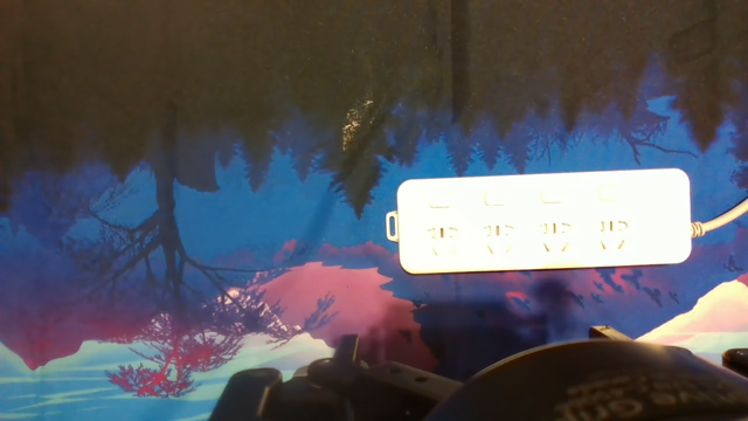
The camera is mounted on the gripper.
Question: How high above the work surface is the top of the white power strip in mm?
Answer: 27 millimeters

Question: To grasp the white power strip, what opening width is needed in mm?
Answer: 71 millimeters

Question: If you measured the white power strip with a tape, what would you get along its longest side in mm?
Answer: 229 millimeters

